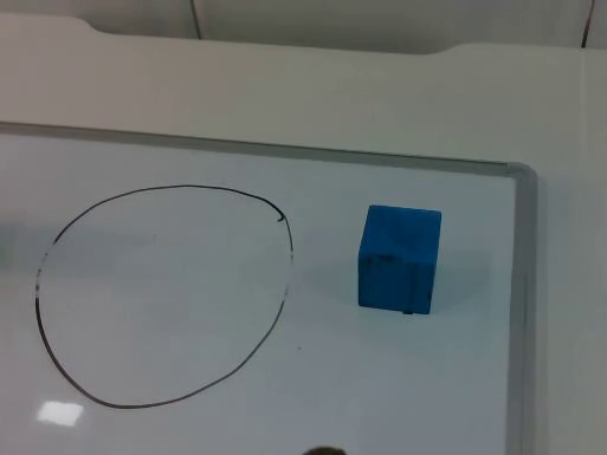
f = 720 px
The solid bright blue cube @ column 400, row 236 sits 46.5 cm from the camera.
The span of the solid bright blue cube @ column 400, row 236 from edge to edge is 4.9 cm.
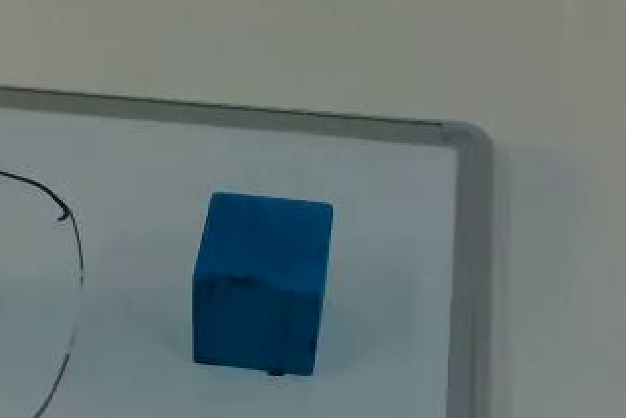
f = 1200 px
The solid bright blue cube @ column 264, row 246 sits 46.5 cm from the camera.
